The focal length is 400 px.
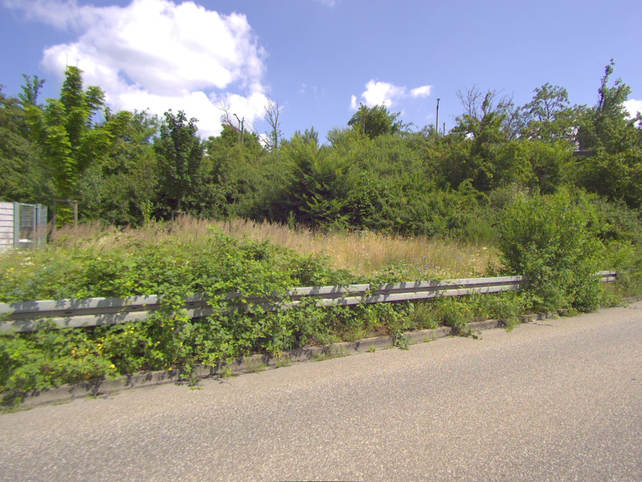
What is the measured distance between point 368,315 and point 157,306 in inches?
125

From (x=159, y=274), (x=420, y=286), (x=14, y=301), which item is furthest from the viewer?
(x=420, y=286)

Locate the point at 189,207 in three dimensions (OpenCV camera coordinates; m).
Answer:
(-7.26, -1.76, 21.81)

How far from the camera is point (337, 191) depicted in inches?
804

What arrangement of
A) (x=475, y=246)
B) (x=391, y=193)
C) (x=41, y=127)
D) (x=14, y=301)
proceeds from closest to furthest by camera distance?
1. (x=14, y=301)
2. (x=41, y=127)
3. (x=475, y=246)
4. (x=391, y=193)

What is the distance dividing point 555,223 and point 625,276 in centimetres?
488

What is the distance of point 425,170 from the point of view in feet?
84.0

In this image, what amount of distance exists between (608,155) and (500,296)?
1905 cm

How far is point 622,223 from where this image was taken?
16931mm

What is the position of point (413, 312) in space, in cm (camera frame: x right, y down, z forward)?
(162, 120, 689)

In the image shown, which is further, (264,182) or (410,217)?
(264,182)

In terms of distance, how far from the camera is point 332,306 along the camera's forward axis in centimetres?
587

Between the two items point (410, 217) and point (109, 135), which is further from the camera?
point (410, 217)

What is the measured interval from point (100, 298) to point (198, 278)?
1275 mm

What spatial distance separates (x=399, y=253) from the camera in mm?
12219

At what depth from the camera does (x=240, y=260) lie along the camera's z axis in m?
5.53

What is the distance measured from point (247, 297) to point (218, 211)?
695 inches

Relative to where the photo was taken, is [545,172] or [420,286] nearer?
[420,286]

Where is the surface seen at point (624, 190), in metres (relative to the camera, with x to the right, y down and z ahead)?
(16.59, -2.63, 21.72)

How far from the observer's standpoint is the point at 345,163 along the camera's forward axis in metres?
20.5

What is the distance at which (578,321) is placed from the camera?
7945 mm

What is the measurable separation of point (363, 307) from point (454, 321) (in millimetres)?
1811

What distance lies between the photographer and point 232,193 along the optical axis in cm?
2305
